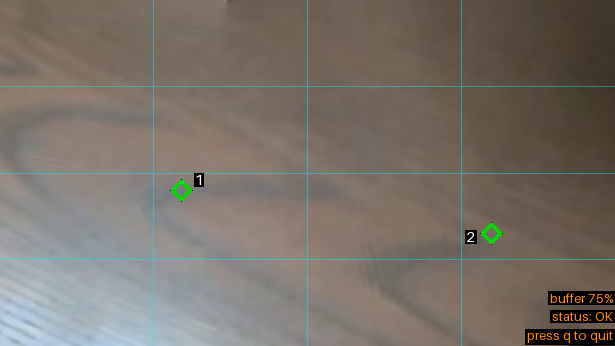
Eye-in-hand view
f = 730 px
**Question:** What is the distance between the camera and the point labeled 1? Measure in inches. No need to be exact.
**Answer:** 16 inches

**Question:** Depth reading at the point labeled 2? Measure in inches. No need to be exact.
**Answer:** 17 inches

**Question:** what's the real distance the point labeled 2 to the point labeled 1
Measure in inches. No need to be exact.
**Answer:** 7 inches

